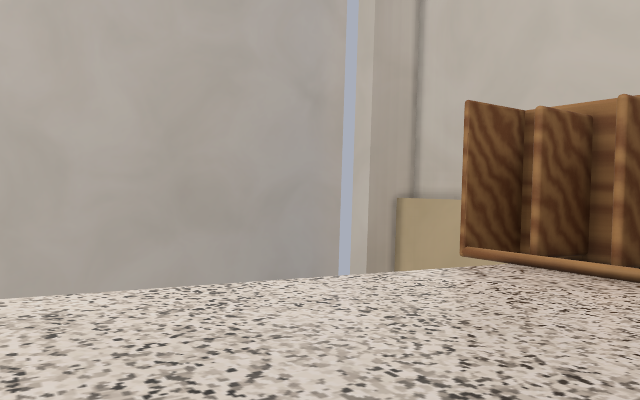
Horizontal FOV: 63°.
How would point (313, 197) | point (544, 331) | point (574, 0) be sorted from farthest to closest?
point (313, 197) > point (574, 0) > point (544, 331)

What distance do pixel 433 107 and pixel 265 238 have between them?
0.94 meters

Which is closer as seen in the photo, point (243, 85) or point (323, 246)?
point (243, 85)

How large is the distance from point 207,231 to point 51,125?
28.02 inches

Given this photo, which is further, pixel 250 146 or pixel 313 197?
pixel 313 197

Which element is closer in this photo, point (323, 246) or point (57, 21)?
point (57, 21)

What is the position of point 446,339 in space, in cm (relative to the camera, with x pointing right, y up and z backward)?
(7.2, -8.0, -29.7)

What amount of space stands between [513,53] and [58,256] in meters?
1.72

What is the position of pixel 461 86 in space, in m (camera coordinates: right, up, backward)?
(0.497, 0.398, -1.827)

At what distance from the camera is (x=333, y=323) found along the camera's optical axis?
326 mm

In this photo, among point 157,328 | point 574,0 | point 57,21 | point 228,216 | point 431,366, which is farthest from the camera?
point 228,216

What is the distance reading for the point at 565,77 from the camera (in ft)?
4.92

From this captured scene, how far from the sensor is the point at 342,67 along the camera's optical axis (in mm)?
2550

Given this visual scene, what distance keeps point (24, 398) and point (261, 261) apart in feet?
7.07

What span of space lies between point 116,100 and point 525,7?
1477 millimetres

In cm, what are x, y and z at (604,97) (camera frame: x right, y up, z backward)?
(76.8, 27.7, -140.4)

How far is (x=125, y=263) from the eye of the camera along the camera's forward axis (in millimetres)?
2017

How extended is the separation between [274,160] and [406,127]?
2.164 feet

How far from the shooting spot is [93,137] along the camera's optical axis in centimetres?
194.3

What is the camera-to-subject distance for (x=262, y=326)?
31.3cm

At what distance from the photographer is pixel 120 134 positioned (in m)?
2.00

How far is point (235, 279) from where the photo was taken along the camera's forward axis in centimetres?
227.0

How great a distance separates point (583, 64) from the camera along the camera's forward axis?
4.775 feet
